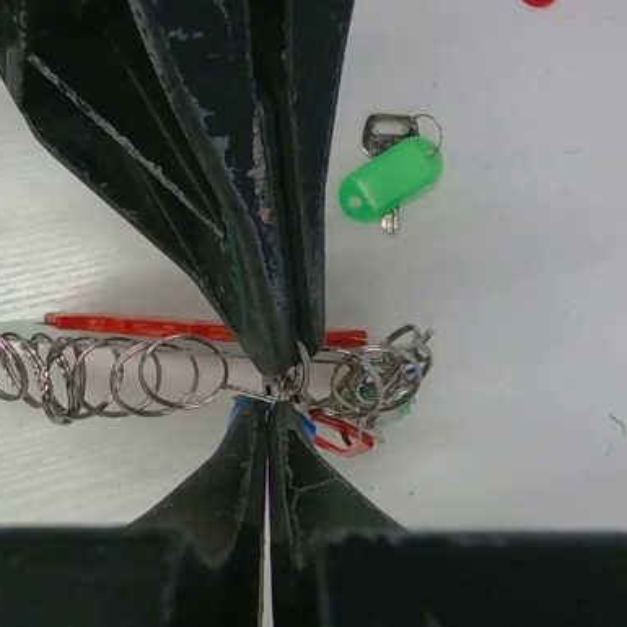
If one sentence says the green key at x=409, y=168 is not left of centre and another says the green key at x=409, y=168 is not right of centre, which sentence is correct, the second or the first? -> The first
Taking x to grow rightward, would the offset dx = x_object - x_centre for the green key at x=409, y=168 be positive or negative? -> Positive
